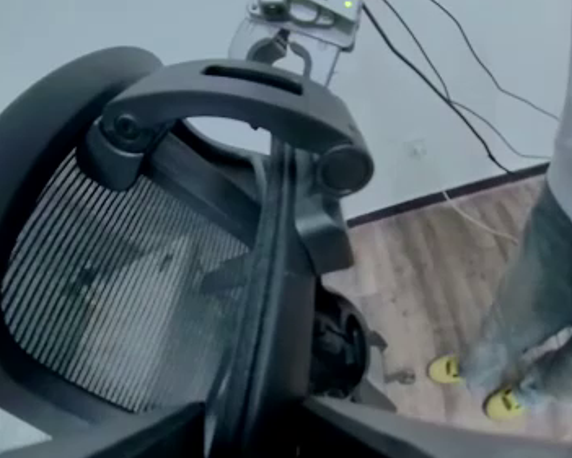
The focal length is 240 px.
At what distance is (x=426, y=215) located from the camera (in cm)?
119.6

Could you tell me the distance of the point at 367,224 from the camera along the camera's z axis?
1.330 m

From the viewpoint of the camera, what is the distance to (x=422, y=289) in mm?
974

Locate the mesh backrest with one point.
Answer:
[118, 294]

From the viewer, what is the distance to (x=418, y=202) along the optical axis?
1.225 m

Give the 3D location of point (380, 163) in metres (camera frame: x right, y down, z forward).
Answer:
(0.423, -0.298, 1.118)

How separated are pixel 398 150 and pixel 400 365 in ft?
2.862

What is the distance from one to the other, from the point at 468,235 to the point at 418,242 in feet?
0.765

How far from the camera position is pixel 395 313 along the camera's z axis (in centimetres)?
95.6

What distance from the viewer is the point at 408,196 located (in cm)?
121.7

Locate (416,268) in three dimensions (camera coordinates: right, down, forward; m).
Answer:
(0.579, 0.153, 1.050)

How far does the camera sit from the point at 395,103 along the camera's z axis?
93.3 centimetres

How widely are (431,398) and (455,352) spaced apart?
0.616ft

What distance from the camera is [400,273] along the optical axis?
107.0 cm

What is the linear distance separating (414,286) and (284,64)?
3.237 feet
